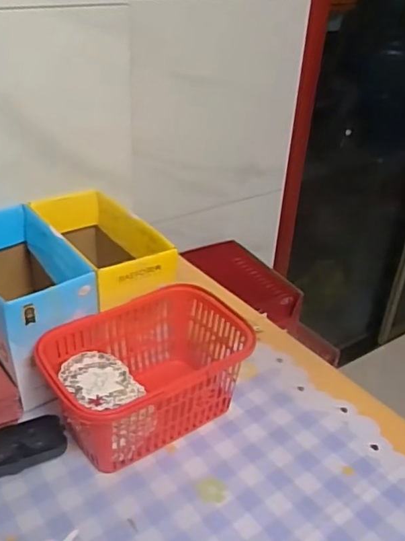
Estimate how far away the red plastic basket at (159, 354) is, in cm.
60.6
